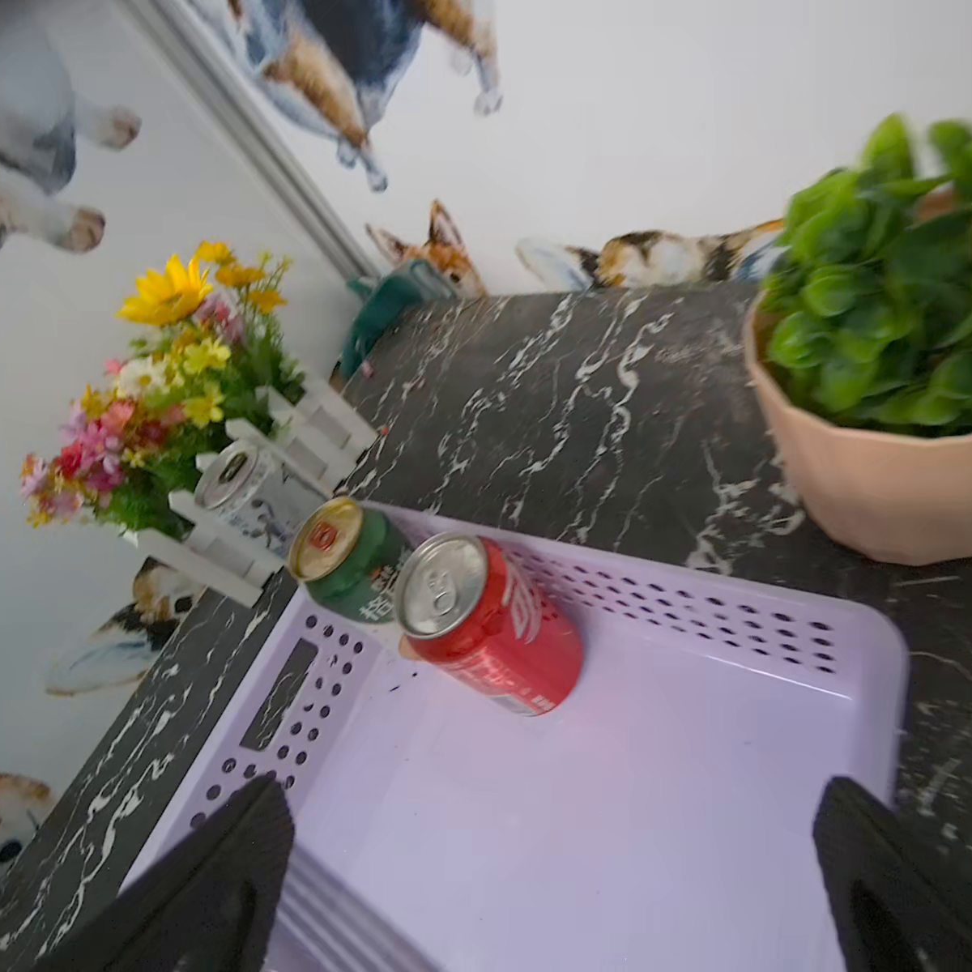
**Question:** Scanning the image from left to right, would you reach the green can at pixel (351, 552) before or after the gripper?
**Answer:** before

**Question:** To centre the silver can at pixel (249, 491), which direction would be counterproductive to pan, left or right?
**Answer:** right

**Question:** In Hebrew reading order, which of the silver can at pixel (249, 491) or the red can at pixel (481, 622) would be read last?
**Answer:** the silver can

